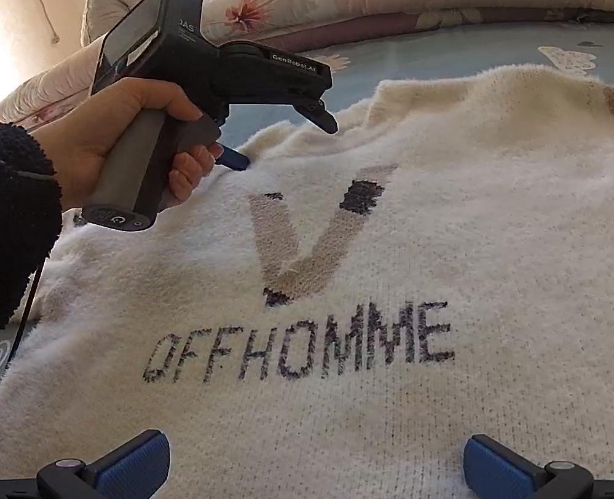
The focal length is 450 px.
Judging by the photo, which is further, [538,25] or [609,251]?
[538,25]

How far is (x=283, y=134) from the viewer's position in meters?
0.417

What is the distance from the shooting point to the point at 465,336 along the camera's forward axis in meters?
0.176

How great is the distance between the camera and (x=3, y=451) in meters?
0.204

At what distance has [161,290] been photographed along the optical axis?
0.911ft

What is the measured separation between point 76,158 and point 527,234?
0.239 m

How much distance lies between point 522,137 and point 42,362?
0.357 metres

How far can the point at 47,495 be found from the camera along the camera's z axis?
0.070m

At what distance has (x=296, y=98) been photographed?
325mm

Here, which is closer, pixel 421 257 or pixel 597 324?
pixel 597 324

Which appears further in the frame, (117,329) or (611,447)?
(117,329)

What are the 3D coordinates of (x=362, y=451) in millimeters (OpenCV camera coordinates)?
(20, 71, 150)

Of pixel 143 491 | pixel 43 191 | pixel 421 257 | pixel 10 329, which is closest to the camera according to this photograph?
pixel 143 491

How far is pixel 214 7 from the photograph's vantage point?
78.9 cm

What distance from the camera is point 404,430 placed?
151 mm

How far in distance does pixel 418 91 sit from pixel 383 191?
140 millimetres

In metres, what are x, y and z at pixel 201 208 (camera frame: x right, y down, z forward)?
(-0.081, -0.034, 0.350)

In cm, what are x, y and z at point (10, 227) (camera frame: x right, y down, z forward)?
(-12.4, -1.5, 16.3)

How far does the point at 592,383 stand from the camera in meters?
0.139

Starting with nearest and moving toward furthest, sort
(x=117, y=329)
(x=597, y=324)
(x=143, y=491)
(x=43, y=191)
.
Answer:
(x=143, y=491)
(x=597, y=324)
(x=43, y=191)
(x=117, y=329)

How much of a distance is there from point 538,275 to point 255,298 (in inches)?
5.63

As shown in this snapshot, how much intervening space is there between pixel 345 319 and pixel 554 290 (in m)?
0.095

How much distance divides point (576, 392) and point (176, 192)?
0.237m
